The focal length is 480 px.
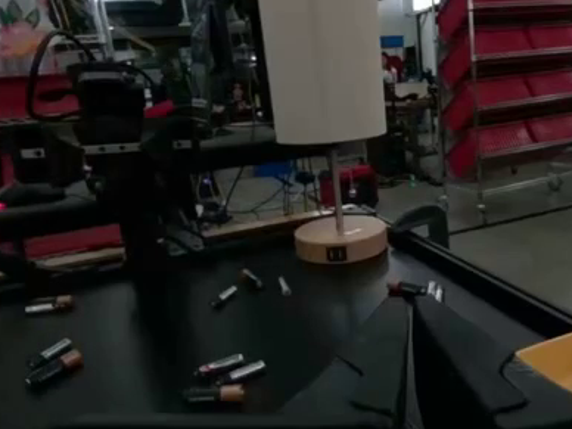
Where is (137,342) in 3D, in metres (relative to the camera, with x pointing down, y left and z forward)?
(0.136, 0.153, 0.527)

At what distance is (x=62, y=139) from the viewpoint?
1.685ft

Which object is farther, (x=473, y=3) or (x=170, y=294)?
(x=473, y=3)

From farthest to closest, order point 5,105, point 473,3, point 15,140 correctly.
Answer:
point 473,3 → point 5,105 → point 15,140

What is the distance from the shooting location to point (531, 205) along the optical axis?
361.9 centimetres

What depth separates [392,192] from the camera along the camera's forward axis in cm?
432.0

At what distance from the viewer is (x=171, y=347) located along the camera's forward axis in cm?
50.5

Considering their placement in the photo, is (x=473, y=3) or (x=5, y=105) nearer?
(x=5, y=105)

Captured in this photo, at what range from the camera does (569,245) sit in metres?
2.776

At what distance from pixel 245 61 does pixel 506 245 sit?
238.9 cm

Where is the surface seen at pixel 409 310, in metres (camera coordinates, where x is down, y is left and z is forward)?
(0.020, -0.025, 0.095)

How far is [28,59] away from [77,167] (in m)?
2.221

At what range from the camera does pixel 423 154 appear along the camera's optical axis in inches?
187.91

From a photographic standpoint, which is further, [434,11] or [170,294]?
[434,11]

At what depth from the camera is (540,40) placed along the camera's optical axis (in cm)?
333.5

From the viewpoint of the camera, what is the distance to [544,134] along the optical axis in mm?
3402

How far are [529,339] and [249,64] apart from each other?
36.89 inches

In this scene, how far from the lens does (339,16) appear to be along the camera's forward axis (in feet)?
1.940

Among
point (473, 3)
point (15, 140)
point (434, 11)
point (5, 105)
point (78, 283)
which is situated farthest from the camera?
point (434, 11)

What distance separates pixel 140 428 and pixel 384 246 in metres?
0.677

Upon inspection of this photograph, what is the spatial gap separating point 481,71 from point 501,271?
1.563m

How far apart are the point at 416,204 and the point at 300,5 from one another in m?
3.432

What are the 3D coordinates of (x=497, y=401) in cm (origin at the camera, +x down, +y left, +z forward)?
(2.4, -2.7, 5.6)
